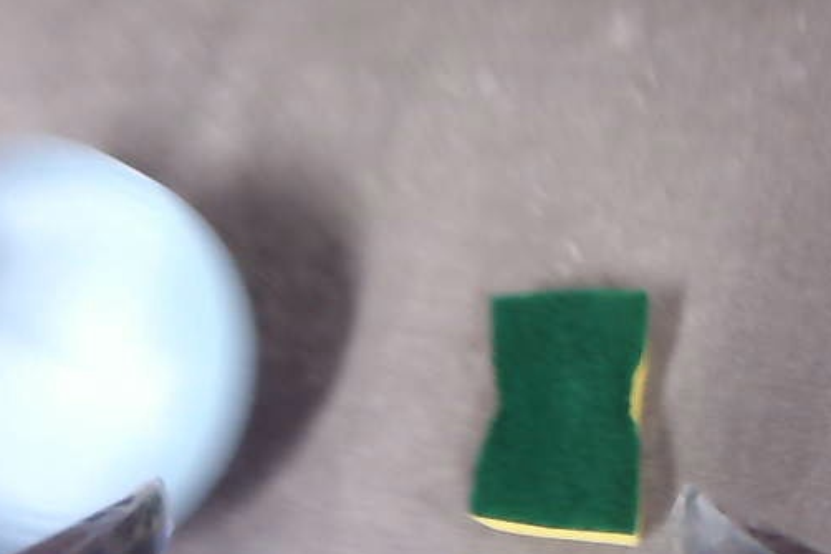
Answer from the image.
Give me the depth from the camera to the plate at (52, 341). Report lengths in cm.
40.1 centimeters

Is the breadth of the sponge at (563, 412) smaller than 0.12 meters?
Yep

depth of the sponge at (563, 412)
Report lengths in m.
0.297 meters

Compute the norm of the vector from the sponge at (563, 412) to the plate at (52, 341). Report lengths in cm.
27.7 centimeters

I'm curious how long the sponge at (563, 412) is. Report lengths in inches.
4.0 inches

